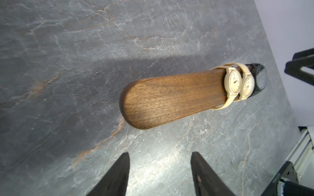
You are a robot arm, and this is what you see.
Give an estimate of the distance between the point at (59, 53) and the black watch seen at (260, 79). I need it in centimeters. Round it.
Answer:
31
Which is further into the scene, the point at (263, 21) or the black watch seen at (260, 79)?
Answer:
point at (263, 21)
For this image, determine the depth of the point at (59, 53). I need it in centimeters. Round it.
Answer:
16
